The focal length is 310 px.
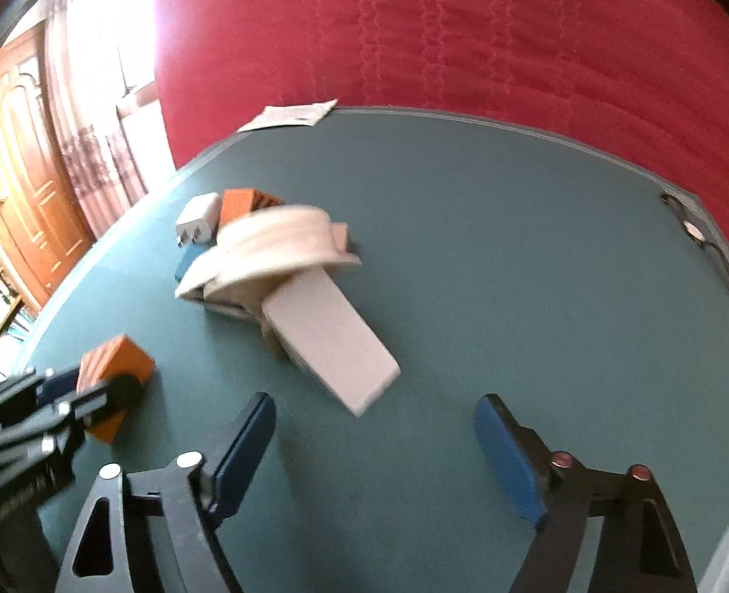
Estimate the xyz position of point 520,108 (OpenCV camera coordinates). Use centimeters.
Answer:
(22.3, -28.0, 34.9)

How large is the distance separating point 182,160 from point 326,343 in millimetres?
849

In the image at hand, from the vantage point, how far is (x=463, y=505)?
93mm

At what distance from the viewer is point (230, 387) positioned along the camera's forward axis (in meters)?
0.136

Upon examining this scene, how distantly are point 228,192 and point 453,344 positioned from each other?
192mm

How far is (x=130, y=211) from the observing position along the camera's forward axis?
0.972ft

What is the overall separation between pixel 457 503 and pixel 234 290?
0.122 m

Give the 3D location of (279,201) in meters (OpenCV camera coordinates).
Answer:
(-0.070, -0.078, 0.238)

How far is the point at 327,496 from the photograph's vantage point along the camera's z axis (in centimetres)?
10.1

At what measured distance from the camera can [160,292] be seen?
7.42 inches

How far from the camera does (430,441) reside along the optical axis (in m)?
0.112

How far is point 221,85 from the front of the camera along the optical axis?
49.6cm

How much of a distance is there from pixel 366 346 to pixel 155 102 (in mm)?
1718

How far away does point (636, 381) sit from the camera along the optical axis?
112mm

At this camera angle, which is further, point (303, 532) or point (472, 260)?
point (472, 260)

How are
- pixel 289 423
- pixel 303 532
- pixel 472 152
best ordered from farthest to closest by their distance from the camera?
pixel 472 152 → pixel 289 423 → pixel 303 532

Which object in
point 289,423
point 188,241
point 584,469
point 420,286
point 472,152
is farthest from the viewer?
point 472,152

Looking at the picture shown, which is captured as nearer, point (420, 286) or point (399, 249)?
point (420, 286)

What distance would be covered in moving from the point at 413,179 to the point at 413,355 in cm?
16.8

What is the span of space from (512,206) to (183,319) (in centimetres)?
24.7

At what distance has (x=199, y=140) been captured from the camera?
0.620m

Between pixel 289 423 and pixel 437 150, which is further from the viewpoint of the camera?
pixel 437 150

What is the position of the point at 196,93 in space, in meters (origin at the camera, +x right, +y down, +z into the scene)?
(-0.395, -0.479, 0.527)
